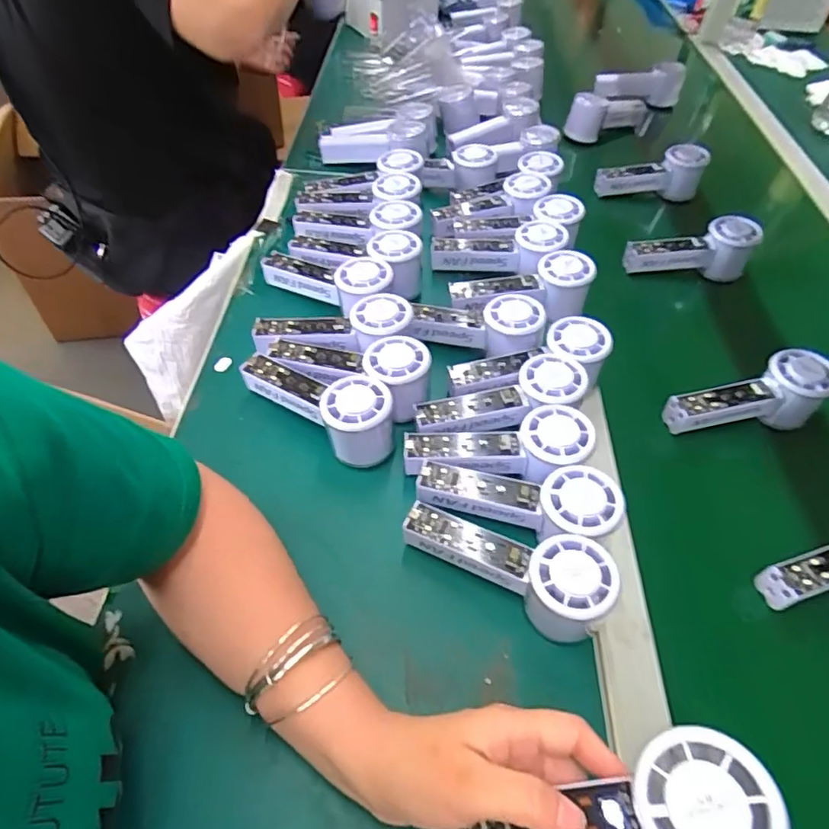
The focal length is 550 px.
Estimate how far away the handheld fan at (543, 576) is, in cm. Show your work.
Opposite edges: (414, 502), (598, 627)
Actual size ≈ 15.7 cm
Size in pixels = sqrt((598 - 414)^2 + (627 - 502)^2) = 222 px
Distance = focal length * actual size / size in pixels = 550 * 15.7 / 222 = 38.9 cm
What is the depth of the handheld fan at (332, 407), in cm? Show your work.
Opposite edges: (251, 356), (384, 462)
Actual size ≈ 14.7 cm
Size in pixels = sqrt((384 - 251)^2 + (462 - 356)^2) = 170 px
Distance = focal length * actual size / size in pixels = 550 * 14.7 / 170 = 47.6 cm
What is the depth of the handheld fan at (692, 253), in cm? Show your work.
Opposite edges: (627, 242), (753, 254)
Actual size ≈ 15.3 cm
Size in pixels = sqrt((753 - 627)^2 + (254 - 242)^2) = 127 px
Distance = focal length * actual size / size in pixels = 550 * 15.3 / 127 = 66.3 cm
